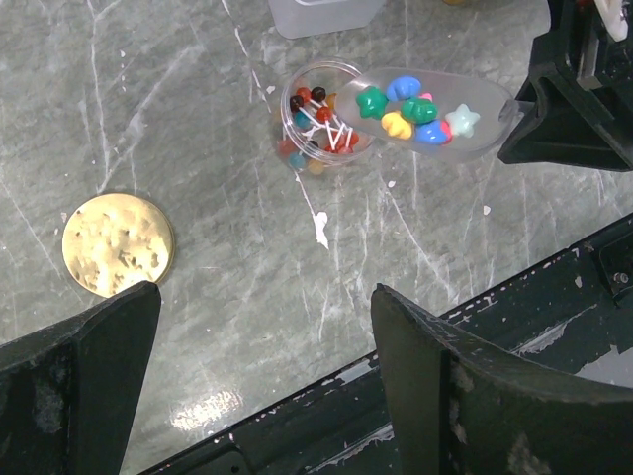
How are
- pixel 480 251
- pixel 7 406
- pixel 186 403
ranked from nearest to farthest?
pixel 7 406 < pixel 186 403 < pixel 480 251

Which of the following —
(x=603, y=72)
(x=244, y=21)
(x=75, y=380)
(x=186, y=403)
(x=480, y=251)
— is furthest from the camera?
(x=480, y=251)

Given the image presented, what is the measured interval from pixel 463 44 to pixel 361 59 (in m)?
0.118

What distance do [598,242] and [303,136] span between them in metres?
0.352

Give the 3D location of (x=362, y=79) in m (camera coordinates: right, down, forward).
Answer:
(0.032, -0.112, 0.307)

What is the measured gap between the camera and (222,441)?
13.54 inches

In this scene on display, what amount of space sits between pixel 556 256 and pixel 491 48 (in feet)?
0.749

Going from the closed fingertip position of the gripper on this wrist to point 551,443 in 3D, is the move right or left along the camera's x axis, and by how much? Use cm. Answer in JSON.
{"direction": "right", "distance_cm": 4.8}

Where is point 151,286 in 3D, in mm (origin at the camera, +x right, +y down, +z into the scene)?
(-54, 16, 136)

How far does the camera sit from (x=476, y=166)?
17.51 inches

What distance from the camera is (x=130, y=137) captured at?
34.1 centimetres

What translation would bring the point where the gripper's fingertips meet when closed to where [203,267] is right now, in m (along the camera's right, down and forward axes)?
(-0.077, 0.007, 0.204)

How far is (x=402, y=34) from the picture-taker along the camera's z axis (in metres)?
0.431

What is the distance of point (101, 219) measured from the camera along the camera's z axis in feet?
1.046

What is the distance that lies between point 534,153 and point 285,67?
223 millimetres

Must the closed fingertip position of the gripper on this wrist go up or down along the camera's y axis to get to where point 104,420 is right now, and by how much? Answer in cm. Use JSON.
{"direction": "down", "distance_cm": 2.6}

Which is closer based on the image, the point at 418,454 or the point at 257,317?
the point at 418,454

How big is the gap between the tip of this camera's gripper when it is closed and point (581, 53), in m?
0.166

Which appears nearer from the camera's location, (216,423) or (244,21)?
(216,423)

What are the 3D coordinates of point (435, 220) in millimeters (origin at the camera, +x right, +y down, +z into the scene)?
(114, -17, 425)

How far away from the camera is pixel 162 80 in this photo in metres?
0.353

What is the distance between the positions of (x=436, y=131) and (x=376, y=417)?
253 mm

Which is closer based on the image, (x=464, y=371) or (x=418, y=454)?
(x=464, y=371)

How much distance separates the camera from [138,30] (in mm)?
350

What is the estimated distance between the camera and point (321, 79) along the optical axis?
39.9 cm

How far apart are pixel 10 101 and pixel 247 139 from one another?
0.624 ft

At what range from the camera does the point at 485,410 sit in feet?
0.228
